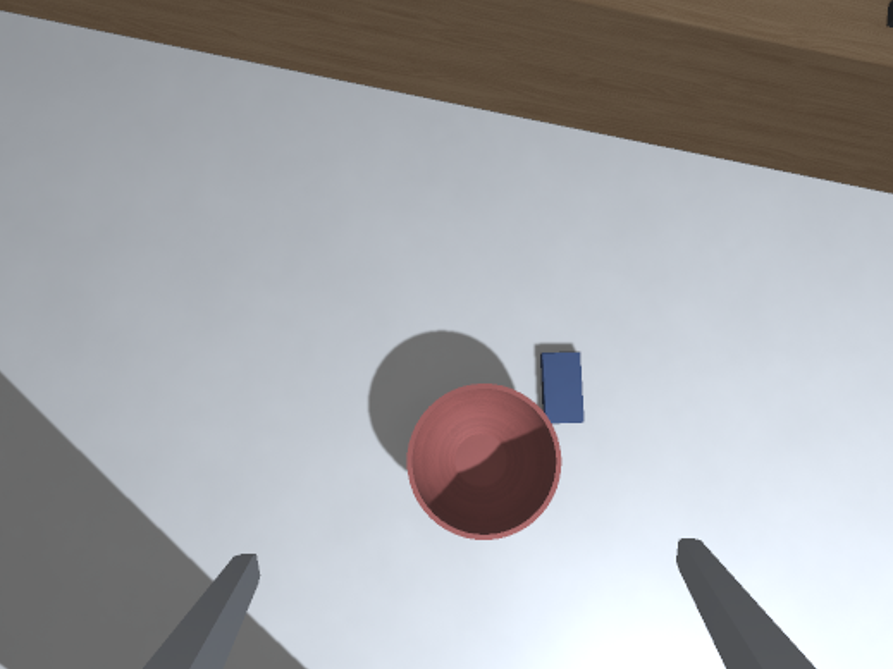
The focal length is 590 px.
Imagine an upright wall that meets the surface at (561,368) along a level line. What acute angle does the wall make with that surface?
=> 90°.
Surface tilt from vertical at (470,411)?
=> 35°.
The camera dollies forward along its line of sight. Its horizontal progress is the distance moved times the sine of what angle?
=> 12°.
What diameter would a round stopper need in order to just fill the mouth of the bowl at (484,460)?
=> 0.108 m.
